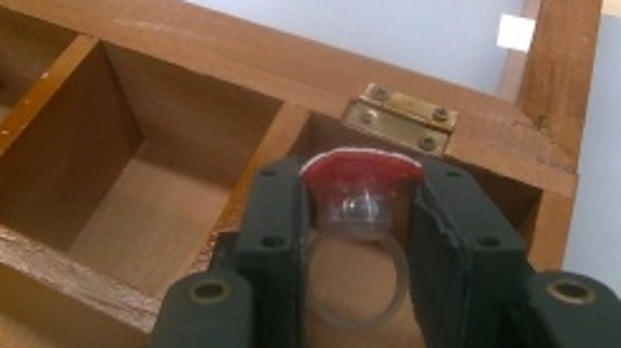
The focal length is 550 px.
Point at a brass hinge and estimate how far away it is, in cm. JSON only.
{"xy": [387, 114], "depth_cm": 13.6}
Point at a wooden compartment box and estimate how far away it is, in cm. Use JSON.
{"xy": [34, 117], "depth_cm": 13.5}
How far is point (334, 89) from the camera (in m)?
0.140
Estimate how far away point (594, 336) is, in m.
0.060
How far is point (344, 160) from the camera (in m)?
0.095
